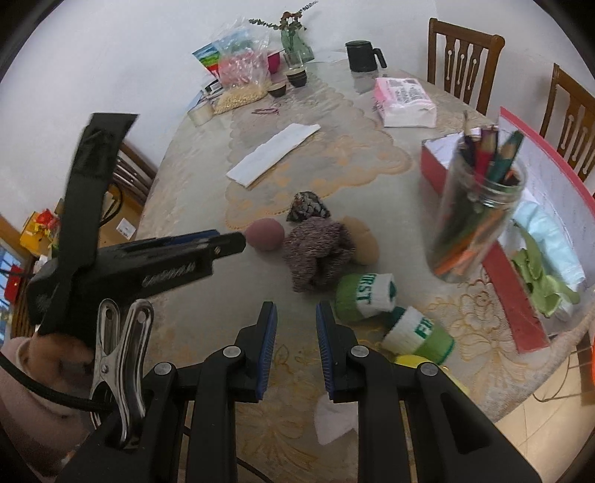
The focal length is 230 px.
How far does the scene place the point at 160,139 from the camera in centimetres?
105.5

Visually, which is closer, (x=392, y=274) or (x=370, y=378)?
(x=370, y=378)

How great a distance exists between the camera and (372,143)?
338 mm

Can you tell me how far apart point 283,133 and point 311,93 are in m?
0.227

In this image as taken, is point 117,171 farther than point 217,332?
Yes

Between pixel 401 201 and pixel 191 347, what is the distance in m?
0.324

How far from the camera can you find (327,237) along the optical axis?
7.67 inches

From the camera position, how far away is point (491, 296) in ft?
0.563

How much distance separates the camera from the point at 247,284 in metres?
0.271

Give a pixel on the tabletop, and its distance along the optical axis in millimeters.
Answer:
(186,208), 400 millimeters

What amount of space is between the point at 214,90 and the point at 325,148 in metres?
0.855

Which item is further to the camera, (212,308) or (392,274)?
(212,308)

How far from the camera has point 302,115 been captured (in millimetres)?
458

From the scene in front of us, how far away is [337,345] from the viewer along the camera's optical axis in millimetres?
86

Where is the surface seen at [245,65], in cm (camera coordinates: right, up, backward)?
(-17.0, 60.2, -55.8)

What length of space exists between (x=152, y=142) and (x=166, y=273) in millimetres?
1394

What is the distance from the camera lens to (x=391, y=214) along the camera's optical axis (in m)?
0.260

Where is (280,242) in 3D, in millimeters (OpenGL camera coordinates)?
(-20, 8, -269)
